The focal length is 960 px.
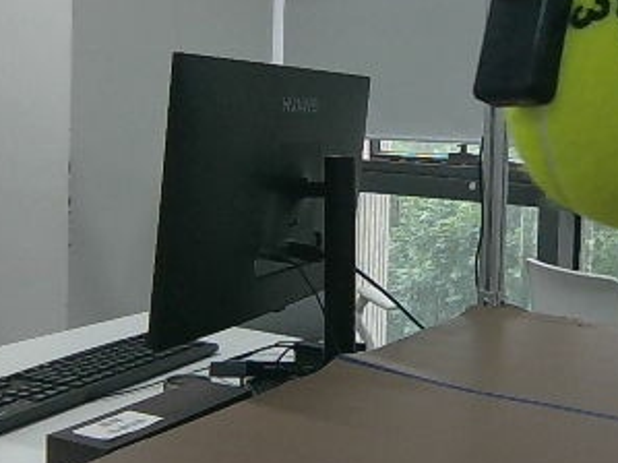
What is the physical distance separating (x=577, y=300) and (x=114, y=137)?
1228 mm

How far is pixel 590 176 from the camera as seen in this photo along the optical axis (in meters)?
0.204

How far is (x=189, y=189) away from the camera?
1064mm

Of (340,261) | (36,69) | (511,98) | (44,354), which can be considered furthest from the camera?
(36,69)

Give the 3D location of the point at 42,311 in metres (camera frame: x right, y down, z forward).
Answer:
(-0.649, 0.192, 2.507)

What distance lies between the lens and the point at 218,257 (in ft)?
3.730

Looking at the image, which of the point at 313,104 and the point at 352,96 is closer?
the point at 313,104

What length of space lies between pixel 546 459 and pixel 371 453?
15.2 cm

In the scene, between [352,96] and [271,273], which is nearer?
[271,273]

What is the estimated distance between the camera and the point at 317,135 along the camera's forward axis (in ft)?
4.351

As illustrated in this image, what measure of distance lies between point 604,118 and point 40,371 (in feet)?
4.300

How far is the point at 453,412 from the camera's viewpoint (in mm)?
950

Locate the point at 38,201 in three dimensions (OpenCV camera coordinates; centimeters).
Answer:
(-65.7, -7.7, 247.6)

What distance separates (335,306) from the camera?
1.255 m

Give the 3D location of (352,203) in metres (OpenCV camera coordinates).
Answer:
(0.056, -0.036, 1.250)

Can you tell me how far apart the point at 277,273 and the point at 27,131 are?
1.389m

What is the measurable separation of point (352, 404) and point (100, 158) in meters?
1.648

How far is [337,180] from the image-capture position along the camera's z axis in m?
1.237

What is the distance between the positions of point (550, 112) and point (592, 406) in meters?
0.825

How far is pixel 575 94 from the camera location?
7.90 inches

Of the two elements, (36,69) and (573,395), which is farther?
(36,69)

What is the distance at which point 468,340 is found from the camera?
1228 millimetres

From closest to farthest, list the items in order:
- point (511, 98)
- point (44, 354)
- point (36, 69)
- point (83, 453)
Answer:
point (511, 98), point (83, 453), point (44, 354), point (36, 69)
